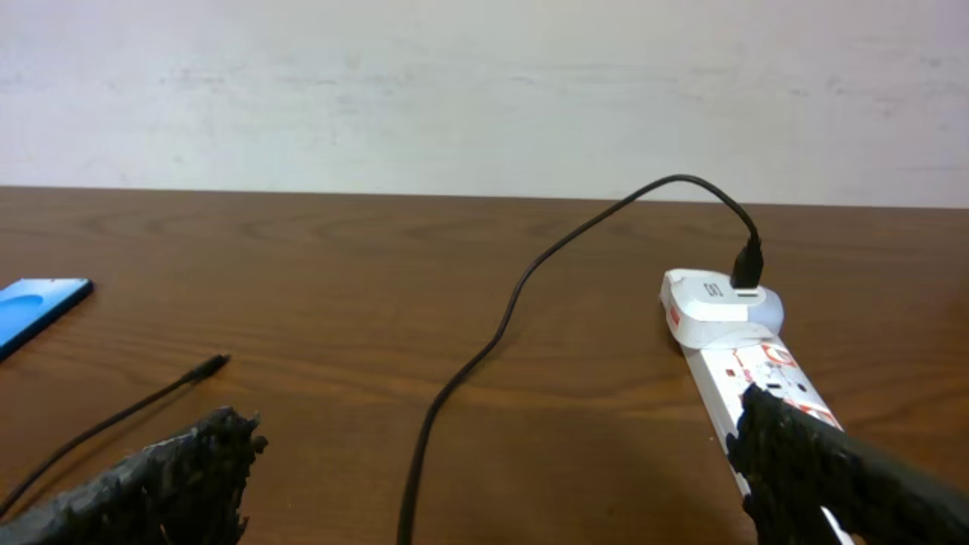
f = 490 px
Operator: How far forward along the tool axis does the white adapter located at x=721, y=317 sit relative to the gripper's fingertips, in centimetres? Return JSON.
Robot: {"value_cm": 20.5}
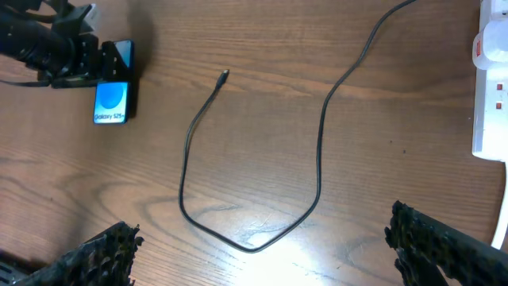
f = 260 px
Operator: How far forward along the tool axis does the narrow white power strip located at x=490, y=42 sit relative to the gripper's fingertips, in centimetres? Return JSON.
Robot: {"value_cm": 22.5}
